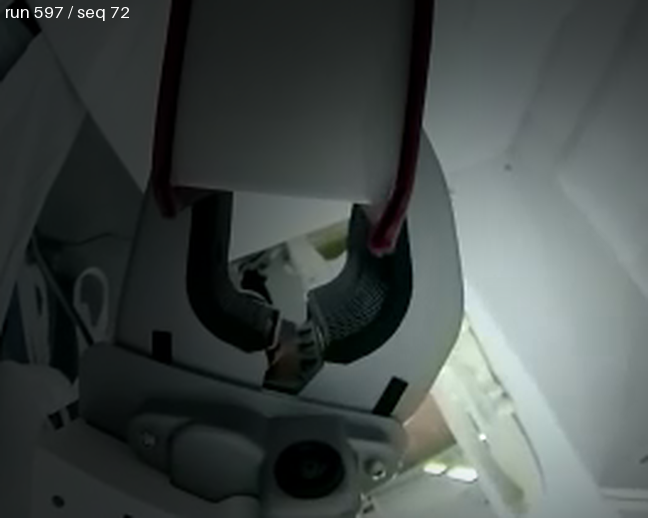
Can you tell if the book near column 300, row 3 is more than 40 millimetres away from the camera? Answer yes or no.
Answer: Yes.
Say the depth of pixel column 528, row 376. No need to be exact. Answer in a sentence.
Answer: From the viewpoint of this photo, pixel column 528, row 376 is 483 millimetres away.
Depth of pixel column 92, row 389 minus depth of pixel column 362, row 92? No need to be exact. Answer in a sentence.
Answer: With pixel column 362, row 92 set to zero depth, pixel column 92, row 389 sits at 47 millimetres.
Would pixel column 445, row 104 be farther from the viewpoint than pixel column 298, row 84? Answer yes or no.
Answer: Yes.
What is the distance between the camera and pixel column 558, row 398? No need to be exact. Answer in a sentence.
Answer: From the lens, pixel column 558, row 398 is about 460 millimetres away.
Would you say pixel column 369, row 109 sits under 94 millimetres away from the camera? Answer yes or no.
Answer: Yes.
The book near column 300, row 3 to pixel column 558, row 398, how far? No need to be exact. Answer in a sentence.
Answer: The actual distance between the book near column 300, row 3 and pixel column 558, row 398 is close to 569 millimetres.
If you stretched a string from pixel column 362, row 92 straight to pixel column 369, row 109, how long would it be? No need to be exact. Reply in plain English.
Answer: Straight-line distance, pixel column 362, row 92 to pixel column 369, row 109: 3 millimetres.
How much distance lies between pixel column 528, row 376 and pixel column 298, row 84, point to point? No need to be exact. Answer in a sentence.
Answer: Pixel column 528, row 376 and pixel column 298, row 84 sit about 548 millimetres from each other.
